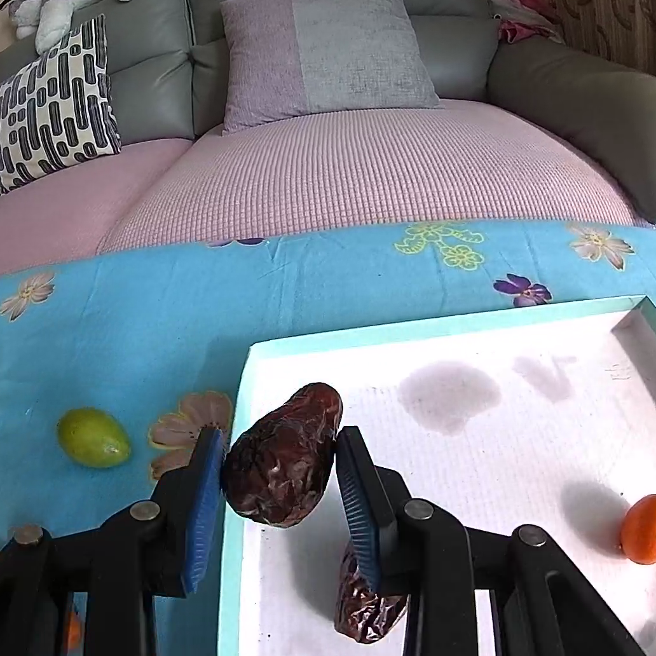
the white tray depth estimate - 7in.
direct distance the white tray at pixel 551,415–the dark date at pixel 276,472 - 7in.
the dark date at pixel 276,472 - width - 1in.
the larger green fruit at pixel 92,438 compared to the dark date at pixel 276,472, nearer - The dark date.
